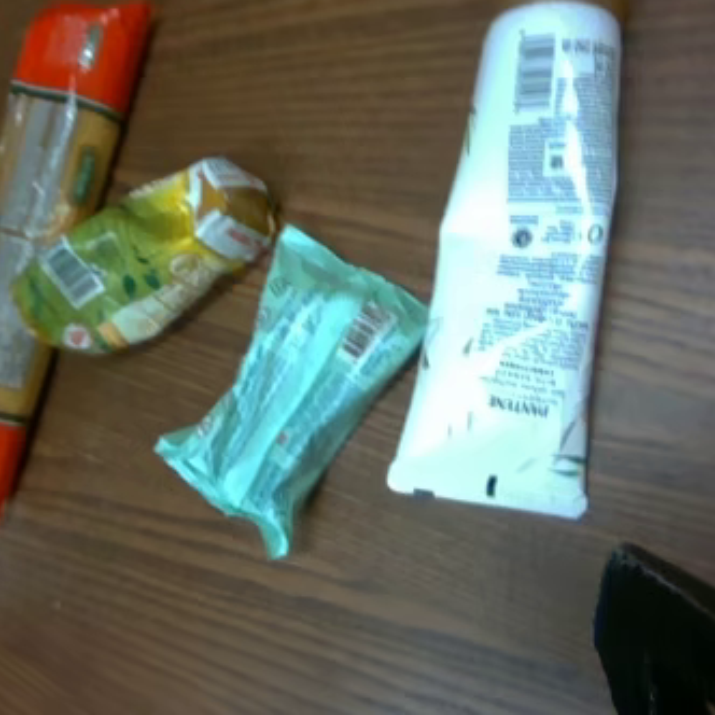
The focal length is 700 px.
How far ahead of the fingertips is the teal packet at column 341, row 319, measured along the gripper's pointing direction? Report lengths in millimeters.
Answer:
That'd be 205 millimeters.
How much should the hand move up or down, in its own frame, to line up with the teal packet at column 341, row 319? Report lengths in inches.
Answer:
You'd move 2.1 inches down.
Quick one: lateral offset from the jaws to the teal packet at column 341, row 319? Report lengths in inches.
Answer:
Maybe 1.3 inches right.
